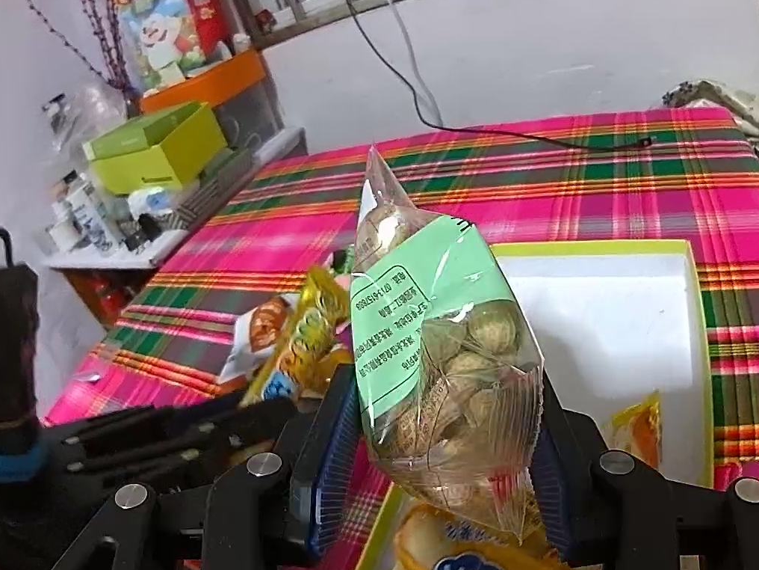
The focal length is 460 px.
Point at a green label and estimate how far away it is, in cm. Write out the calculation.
Pixel: (444, 271)
Edge pixels: (354, 355), (492, 254)
Size in the image = sqrt((492 - 354)**2 + (355 - 254)**2) = 171 px
Physical size ~ 4.6 cm
Depth = focal length * physical size / size in the image = 460 * 4.6 / 171 = 12.4 cm
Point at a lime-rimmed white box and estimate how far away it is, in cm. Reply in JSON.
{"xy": [614, 312], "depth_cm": 29.8}
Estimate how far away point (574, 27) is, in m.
0.69
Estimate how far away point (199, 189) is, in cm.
72.8
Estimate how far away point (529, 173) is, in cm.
49.5
